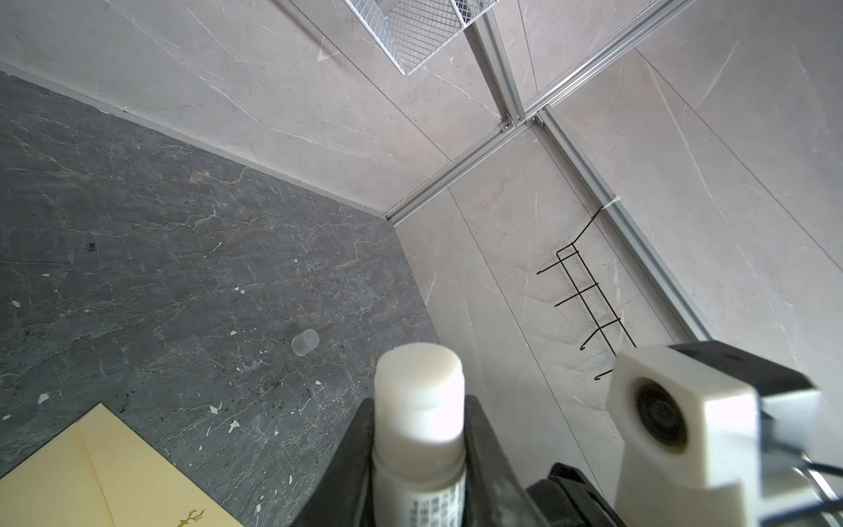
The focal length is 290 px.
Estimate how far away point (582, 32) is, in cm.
60.0
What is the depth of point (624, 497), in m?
0.127
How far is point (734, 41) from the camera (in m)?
0.567
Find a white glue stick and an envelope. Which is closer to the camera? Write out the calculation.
White glue stick: at (419, 381), depth ≈ 6.8 cm
Envelope: at (98, 480), depth ≈ 20.7 cm
Comparison: 6.8 < 20.7
Answer: white glue stick
